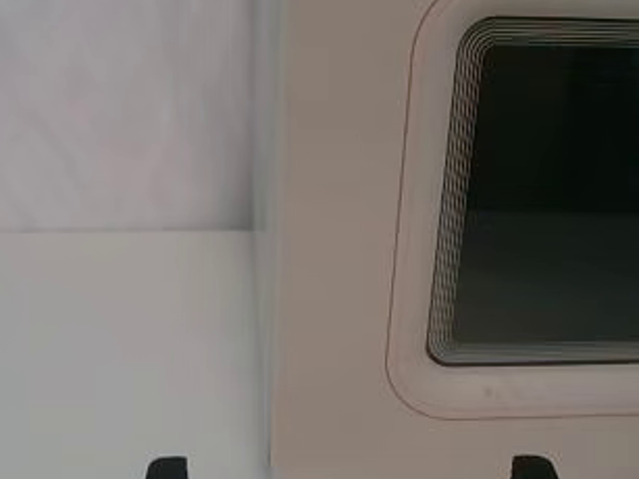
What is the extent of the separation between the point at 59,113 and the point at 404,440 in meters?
0.344

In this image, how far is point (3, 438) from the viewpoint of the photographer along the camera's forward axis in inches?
14.75

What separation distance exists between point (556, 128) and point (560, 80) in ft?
0.053

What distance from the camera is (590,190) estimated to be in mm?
276

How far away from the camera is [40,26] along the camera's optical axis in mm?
510

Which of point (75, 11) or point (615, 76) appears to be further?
point (75, 11)

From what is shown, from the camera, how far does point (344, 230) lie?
0.267m

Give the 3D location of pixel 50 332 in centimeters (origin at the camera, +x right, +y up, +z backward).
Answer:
(-14.8, -5.1, -45.5)

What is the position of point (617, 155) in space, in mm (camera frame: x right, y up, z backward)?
(97, 28, -271)

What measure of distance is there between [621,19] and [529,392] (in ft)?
0.445

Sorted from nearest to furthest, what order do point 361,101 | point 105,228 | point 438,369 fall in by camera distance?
1. point 361,101
2. point 438,369
3. point 105,228

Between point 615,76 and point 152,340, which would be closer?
point 615,76

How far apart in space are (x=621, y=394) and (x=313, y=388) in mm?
115

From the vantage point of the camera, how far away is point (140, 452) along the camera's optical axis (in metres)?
0.369

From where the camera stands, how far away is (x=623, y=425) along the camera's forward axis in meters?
0.315

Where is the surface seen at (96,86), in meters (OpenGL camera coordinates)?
(-0.145, 0.100, -0.533)

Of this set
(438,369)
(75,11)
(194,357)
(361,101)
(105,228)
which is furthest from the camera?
(105,228)

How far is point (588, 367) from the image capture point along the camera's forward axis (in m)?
0.306

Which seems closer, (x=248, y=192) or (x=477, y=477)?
(x=477, y=477)

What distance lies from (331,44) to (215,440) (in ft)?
0.687

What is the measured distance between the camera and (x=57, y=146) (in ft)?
1.796

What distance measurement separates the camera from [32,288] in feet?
1.628

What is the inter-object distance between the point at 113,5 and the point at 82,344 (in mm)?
214
